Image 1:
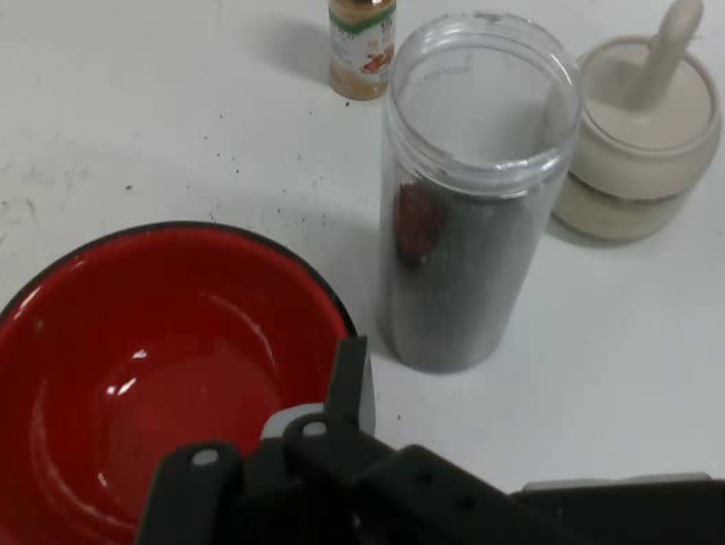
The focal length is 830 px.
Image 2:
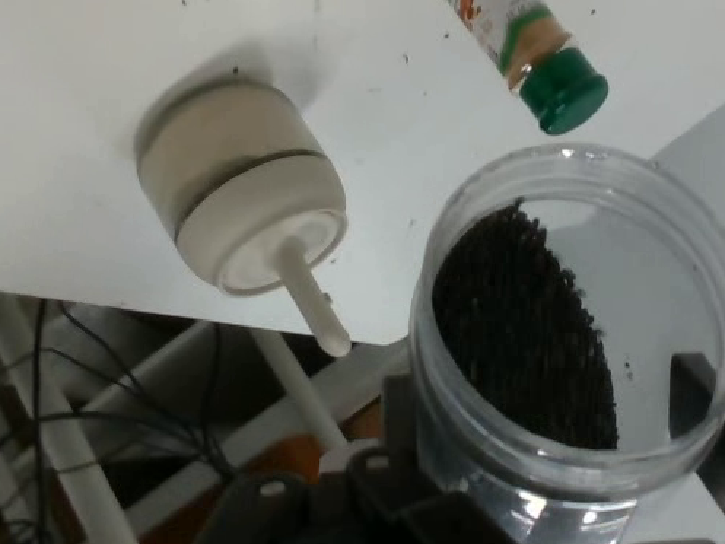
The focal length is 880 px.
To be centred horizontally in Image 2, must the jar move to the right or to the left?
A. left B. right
A
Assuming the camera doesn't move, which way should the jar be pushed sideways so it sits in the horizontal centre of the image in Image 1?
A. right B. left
B
